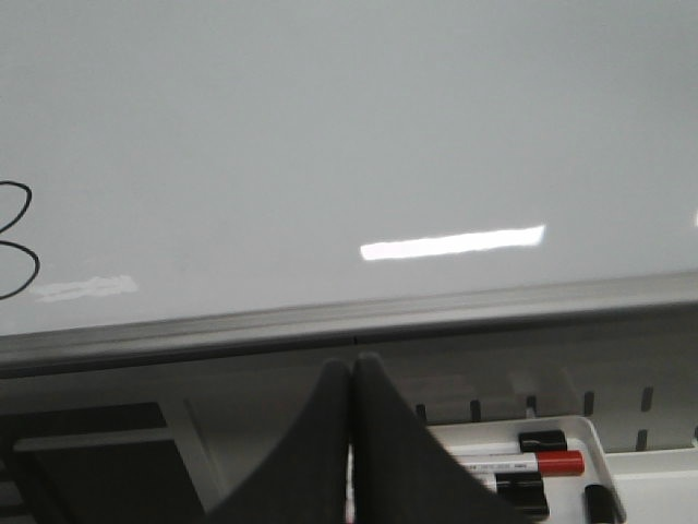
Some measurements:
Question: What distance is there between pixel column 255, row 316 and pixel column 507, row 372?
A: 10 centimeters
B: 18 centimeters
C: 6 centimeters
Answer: B

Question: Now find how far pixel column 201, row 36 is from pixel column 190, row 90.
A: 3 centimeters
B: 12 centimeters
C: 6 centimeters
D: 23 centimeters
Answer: A

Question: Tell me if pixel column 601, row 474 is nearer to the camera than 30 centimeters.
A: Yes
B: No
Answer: B

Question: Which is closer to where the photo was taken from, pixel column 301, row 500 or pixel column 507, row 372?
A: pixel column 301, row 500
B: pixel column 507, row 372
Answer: A

